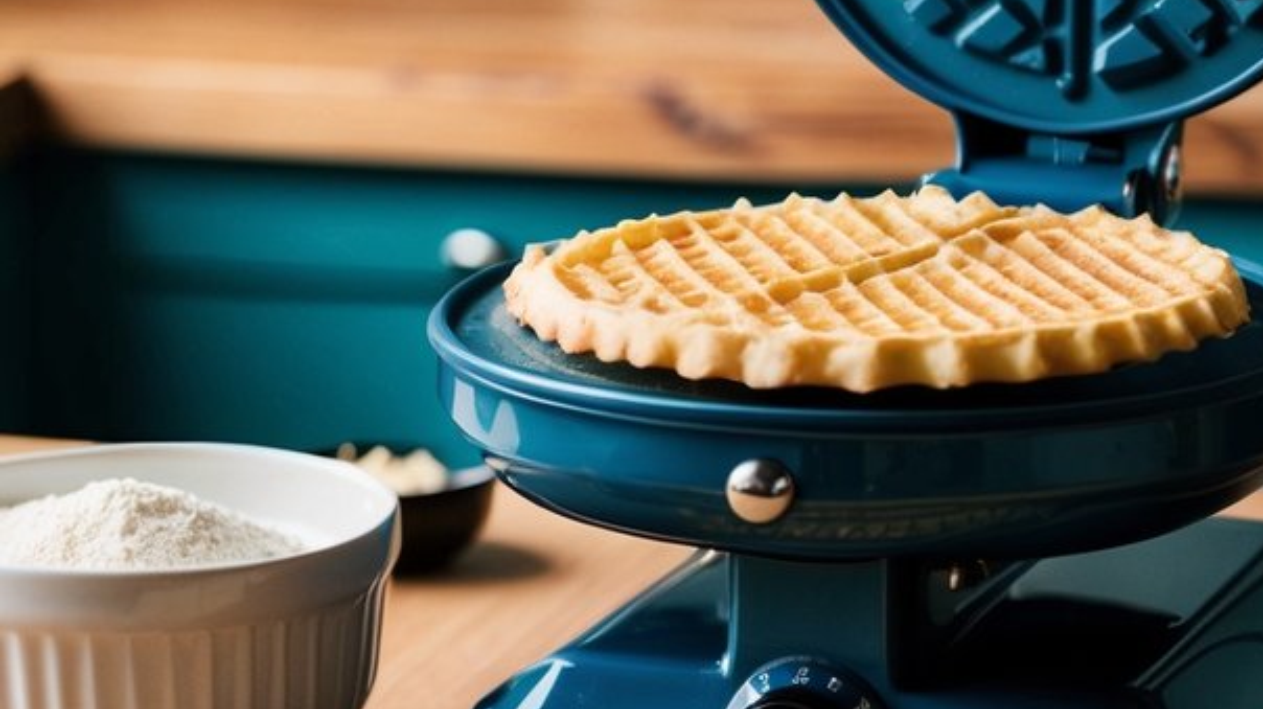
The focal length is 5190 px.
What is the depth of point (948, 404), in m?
1.115
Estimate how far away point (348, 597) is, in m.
1.157
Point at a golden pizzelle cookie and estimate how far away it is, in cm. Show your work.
Position in the image: (877, 291)
Opposite edges: (507, 291), (1245, 291)
Size in the image = 1245 - 507 = 738 px
True size ≈ 16.4 cm
Depth = focal length · true size / size in the image = 5190 · 16.4 / 738 = 115.3 cm
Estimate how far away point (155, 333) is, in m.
1.794
